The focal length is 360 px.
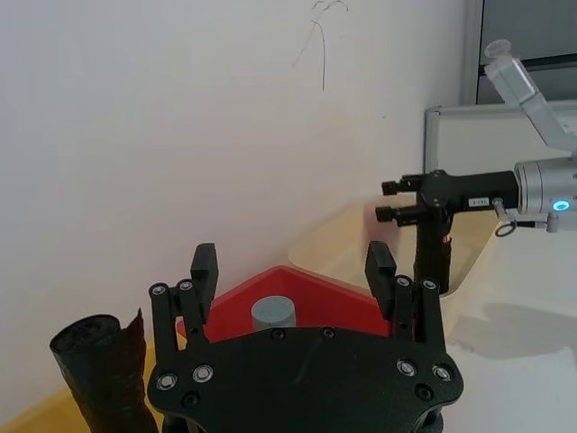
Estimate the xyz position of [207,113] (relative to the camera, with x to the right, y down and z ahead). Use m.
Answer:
(-0.105, -0.139, 0.458)

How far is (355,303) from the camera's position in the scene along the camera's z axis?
436 mm

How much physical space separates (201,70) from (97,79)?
12.7 cm

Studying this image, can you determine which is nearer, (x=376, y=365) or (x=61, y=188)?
(x=376, y=365)

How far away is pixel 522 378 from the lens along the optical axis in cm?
37.9

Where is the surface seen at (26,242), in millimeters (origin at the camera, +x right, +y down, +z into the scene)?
(-252, 21, 339)

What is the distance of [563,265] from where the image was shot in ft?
1.882

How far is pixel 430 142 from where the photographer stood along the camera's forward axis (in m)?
0.950

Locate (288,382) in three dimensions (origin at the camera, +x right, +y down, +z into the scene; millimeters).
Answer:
(0, 46, 101)

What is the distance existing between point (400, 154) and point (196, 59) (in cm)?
59.1

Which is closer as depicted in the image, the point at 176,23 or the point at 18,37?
the point at 18,37

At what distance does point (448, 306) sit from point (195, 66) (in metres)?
0.415

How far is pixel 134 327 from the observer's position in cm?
27.0

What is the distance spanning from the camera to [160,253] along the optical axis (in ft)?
1.460

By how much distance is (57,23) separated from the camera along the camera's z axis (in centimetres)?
32.5

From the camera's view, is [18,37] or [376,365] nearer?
[376,365]

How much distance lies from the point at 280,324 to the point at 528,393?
26.5 cm

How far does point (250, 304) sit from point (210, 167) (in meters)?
0.193

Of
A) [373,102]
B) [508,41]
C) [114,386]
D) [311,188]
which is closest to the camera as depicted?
[114,386]

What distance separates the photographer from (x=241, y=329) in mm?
480

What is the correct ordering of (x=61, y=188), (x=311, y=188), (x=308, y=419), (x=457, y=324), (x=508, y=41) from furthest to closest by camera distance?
(x=508, y=41) → (x=311, y=188) → (x=457, y=324) → (x=61, y=188) → (x=308, y=419)

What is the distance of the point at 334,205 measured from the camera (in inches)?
27.85

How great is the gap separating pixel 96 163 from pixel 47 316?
166 mm
